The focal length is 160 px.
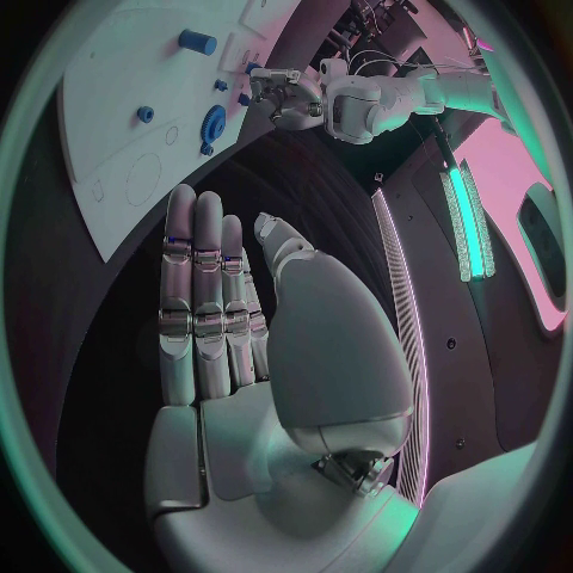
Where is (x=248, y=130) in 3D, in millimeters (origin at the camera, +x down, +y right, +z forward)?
(-398, -105, 416)

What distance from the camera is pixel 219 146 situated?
0.987 ft

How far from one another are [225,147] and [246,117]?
0.335 ft

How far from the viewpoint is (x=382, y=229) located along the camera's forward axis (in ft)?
7.23

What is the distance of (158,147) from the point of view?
0.14 metres

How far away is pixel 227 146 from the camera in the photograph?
13.38 inches

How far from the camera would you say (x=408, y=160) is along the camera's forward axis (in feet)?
7.43

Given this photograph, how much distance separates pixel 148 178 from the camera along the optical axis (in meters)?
0.16

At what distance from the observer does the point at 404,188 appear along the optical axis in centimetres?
222.6

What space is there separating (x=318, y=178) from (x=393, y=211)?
1845mm

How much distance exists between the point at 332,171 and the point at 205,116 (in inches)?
79.63

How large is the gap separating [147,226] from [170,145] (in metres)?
0.12

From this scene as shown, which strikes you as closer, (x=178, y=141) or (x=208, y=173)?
(x=178, y=141)

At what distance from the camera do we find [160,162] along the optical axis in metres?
0.16

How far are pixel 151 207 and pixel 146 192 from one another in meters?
0.03

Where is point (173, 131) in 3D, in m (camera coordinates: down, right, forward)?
(-0.169, -0.147, 0.151)

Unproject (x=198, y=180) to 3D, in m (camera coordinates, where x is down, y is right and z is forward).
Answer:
(-0.203, -0.199, 0.325)

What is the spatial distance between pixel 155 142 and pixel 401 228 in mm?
2841

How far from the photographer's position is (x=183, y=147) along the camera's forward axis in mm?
190
